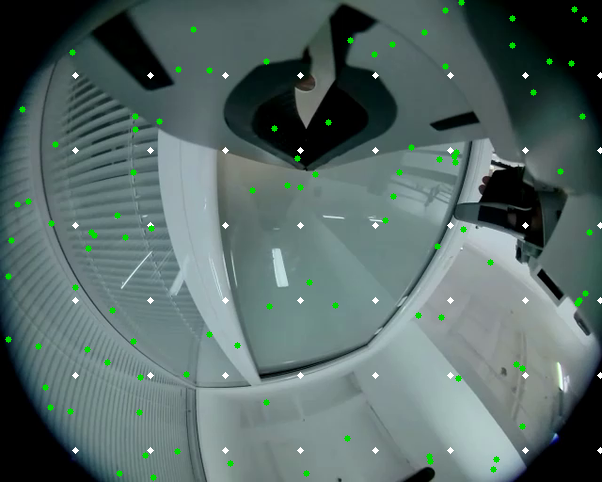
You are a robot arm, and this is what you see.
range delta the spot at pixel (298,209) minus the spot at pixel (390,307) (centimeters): -46.9
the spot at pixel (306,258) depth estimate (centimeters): 35.5
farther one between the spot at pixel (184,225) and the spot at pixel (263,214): spot at pixel (263,214)
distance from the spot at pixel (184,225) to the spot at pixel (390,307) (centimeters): 97.3
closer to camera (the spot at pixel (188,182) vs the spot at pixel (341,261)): spot at pixel (188,182)
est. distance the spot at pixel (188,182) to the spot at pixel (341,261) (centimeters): 38.9
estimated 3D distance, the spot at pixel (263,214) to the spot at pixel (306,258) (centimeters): 17.0
